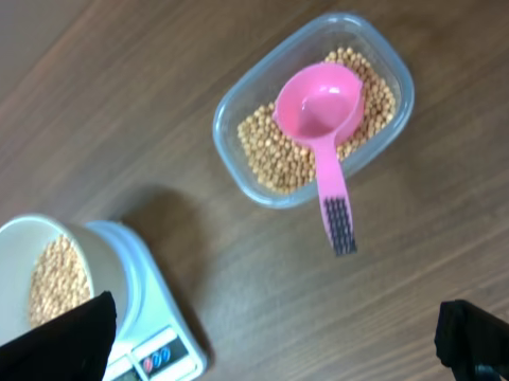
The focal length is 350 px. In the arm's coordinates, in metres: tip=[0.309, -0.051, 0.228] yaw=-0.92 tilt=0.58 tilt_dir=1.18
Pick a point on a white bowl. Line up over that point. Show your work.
White bowl: at (20, 239)
Where the gripper would land: (352, 254)
Error right in the image ≈ -0.354 m
Error up in the image ≈ -0.002 m
Image right, in the arm's axes = (cos(yaw), sin(yaw)) = (cos(-0.92), sin(-0.92)) = (0.606, -0.796)
Image up, in the arm's axes = (-sin(yaw), cos(yaw)) = (0.796, 0.606)
Move = error right · image right + error up · image up = -0.354 · (0.606, -0.796) + (-0.002) · (0.796, 0.606) = (-0.216, 0.281) m
Goal = tip + move = (0.309, -0.051) + (-0.216, 0.281) = (0.093, 0.230) m
Length of the move = √((-0.216)² + 0.281²) = 0.354 m
Lined up already (within 0.02 m)? 0.354 ≥ 0.02, so no
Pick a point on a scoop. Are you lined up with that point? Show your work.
Scoop: at (319, 101)
Where the gripper would land: (352, 254)
Error right in the image ≈ -0.035 m
Error up in the image ≈ 0.129 m
Image right, in the arm's axes = (cos(yaw), sin(yaw)) = (cos(-0.92), sin(-0.92)) = (0.606, -0.796)
Image up, in the arm's axes = (-sin(yaw), cos(yaw)) = (0.796, 0.606)
Move = error right · image right + error up · image up = -0.035 · (0.606, -0.796) + 0.129 · (0.796, 0.606) = (0.081, 0.106) m
Goal = tip + move = (0.309, -0.051) + (0.081, 0.106) = (0.390, 0.055) m
Length of the move = √(0.081² + 0.106²) = 0.133 m
Lined up (within 0.02 m)? 0.133 ≥ 0.02, so no
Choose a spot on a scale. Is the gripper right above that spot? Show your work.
Scale: at (156, 352)
Where the gripper would land: (352, 254)
Error right in the image ≈ -0.223 m
Error up in the image ≈ -0.126 m
Image right, in the arm's axes = (cos(yaw), sin(yaw)) = (cos(-0.92), sin(-0.92)) = (0.606, -0.796)
Image up, in the arm's axes = (-sin(yaw), cos(yaw)) = (0.796, 0.606)
Move = error right · image right + error up · image up = -0.223 · (0.606, -0.796) + (-0.126) · (0.796, 0.606) = (-0.235, 0.101) m
Goal = tip + move = (0.309, -0.051) + (-0.235, 0.101) = (0.074, 0.050) m
Length of the move = √((-0.235)² + 0.101²) = 0.256 m
Lined up (within 0.02 m)? 0.256 ≥ 0.02, so no
